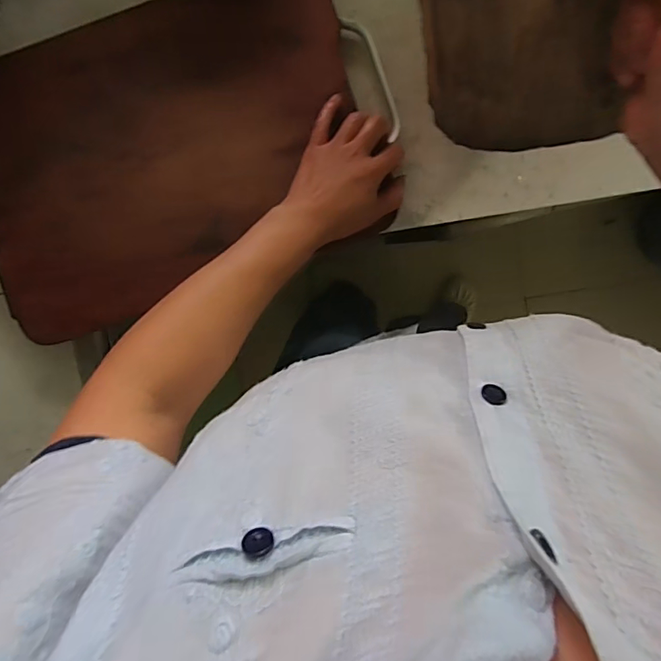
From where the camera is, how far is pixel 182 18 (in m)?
0.441

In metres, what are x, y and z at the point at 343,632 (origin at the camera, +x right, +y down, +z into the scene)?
(0.004, 0.086, 0.154)

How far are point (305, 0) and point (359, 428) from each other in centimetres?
42.4

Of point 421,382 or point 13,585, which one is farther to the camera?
point 421,382

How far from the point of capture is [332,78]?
0.449 metres

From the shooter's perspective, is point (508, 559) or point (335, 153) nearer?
point (508, 559)

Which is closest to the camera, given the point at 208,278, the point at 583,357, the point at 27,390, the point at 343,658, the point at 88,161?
the point at 343,658

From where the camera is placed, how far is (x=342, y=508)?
182mm

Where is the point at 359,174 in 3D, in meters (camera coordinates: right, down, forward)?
(0.026, -0.138, 0.421)

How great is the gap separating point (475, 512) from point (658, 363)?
124 mm

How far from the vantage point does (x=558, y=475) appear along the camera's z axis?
0.188m

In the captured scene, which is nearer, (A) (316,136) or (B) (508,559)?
(B) (508,559)

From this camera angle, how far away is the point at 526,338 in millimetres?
260

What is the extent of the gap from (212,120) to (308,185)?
126mm

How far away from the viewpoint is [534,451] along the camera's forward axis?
7.75 inches

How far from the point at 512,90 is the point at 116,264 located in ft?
1.305

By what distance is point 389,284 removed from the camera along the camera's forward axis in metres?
1.279

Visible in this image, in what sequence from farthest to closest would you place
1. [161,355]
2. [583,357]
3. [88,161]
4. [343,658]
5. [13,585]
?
1. [88,161]
2. [161,355]
3. [583,357]
4. [13,585]
5. [343,658]

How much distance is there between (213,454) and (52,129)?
40.8 centimetres

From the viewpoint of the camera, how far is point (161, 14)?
439 mm

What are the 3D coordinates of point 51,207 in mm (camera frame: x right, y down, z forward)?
(-277, -123, 479)

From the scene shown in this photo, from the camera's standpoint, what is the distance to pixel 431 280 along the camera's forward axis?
4.224 ft

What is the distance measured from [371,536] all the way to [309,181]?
318mm
